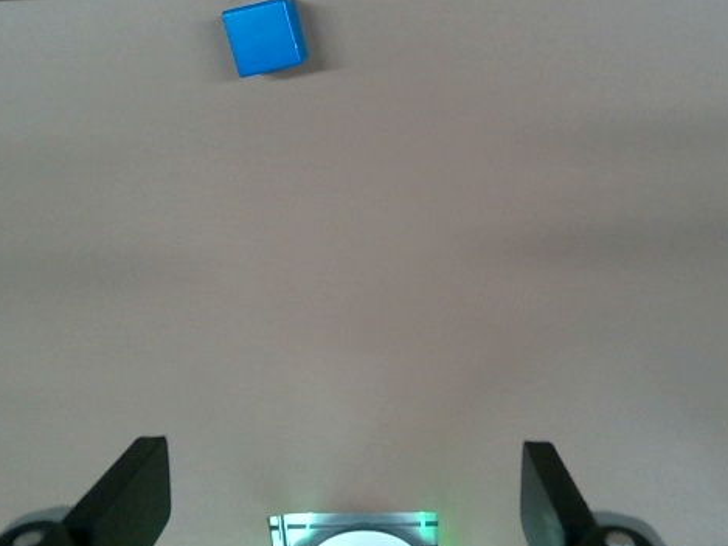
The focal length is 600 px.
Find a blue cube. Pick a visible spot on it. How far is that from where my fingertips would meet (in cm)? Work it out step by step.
Where the fingertips would meet: pixel (352, 455), depth ≈ 16.4 cm
Blue cube: pixel (264, 36), depth ≈ 45.4 cm
Ahead = object depth − fingertip depth = 45.4 − 16.4 = 29.0 cm
Right of the fingertips ≈ -8.6 cm
Down from the fingertips ≈ -21.2 cm
Total distance = √(ahead² + right² + down²) = √(29.0² + (-8.6)² + (-21.2)²) = 36.9 cm
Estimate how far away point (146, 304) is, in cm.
58.9
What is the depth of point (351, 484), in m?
0.68
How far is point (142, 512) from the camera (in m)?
0.13
